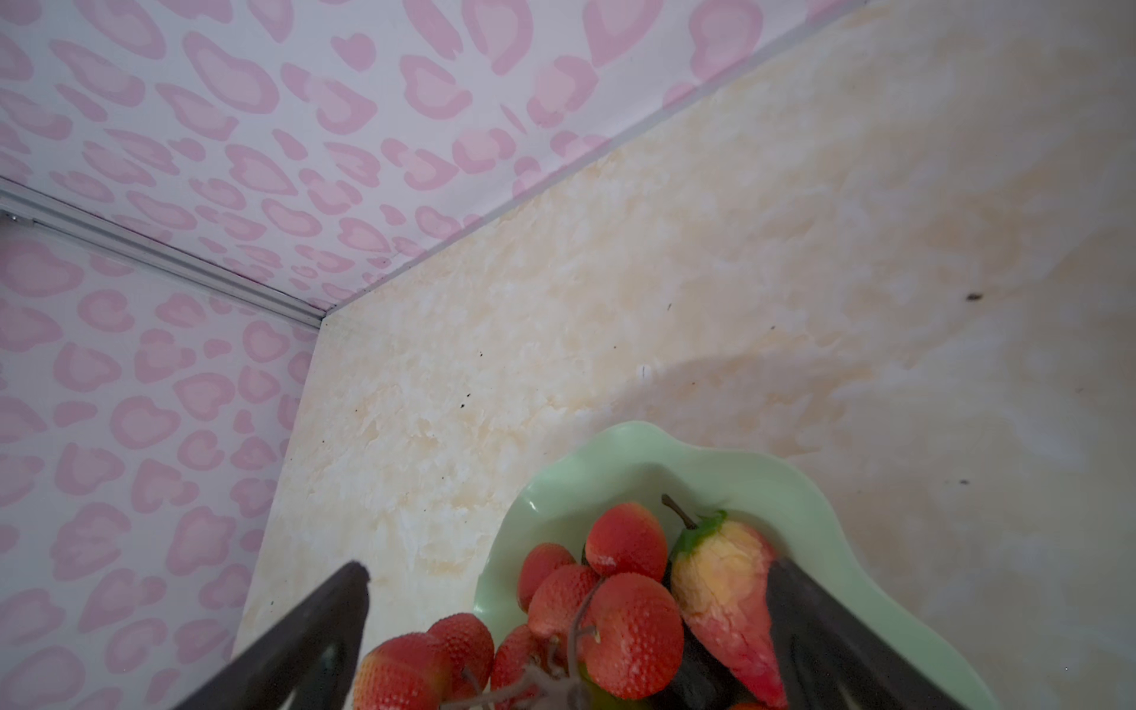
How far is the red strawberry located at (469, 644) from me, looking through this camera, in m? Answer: 0.188 meters.
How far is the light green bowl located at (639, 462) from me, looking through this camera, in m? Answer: 0.208 meters.
